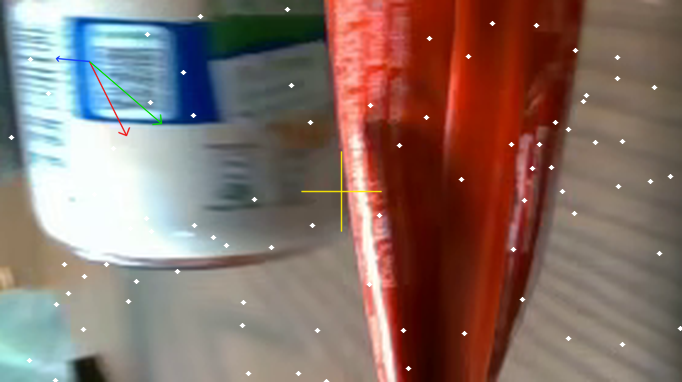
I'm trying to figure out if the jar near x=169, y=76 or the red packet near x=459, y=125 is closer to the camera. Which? I'd say the red packet.
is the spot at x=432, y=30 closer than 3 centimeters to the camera no
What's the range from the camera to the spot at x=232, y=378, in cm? 30.2 centimeters from the camera.
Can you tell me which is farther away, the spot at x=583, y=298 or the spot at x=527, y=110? The spot at x=583, y=298 is farther.
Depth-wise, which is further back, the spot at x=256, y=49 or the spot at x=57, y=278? The spot at x=57, y=278 is deeper.
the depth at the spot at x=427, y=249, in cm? The spot at x=427, y=249 sits about 7.7 centimeters away.
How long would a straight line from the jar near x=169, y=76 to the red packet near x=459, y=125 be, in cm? Roughly 6.7 centimeters in a straight line.
